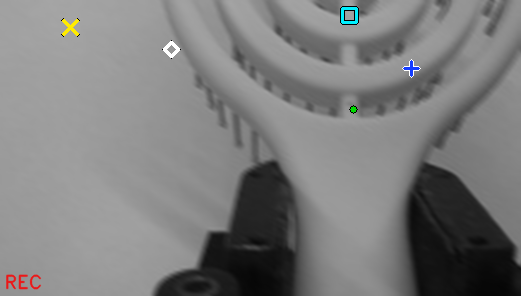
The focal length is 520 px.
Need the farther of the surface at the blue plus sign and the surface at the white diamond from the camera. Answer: The surface at the white diamond.
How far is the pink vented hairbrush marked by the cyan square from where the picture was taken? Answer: 97 mm.
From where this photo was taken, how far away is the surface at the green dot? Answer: 93 mm.
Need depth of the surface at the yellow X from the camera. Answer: 199 mm.
